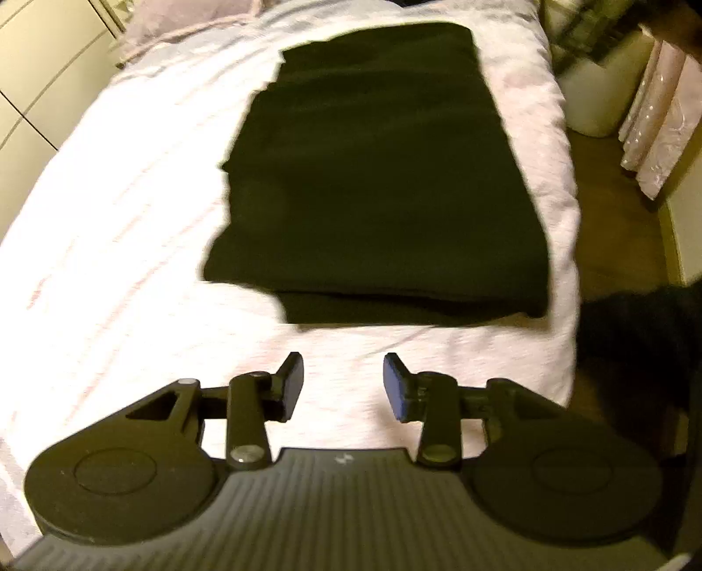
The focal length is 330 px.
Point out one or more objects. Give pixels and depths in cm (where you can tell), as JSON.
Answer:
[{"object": "folded black garment", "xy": [377, 184], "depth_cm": 30.0}, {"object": "pale bedspread", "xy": [113, 228]}]

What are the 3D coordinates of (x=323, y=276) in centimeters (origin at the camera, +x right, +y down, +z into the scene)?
(-2.7, -1.7, 29.0)

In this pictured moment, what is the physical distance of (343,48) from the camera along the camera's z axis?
38.7cm

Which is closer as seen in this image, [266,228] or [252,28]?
[266,228]

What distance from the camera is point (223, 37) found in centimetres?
61.7

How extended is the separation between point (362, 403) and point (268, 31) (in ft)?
2.657

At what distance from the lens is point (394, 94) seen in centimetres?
32.5

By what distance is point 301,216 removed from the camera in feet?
1.040

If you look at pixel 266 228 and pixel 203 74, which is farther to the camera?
pixel 203 74

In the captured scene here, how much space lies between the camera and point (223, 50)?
0.579 metres

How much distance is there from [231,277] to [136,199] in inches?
11.18

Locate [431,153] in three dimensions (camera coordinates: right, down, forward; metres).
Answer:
(0.077, -0.138, 0.293)

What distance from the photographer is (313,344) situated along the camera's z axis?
295mm

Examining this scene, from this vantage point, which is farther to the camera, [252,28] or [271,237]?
[252,28]

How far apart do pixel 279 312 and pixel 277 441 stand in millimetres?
123

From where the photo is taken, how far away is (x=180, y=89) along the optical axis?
541 millimetres

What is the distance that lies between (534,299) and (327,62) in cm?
41.6

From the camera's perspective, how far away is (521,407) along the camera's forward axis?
81 millimetres
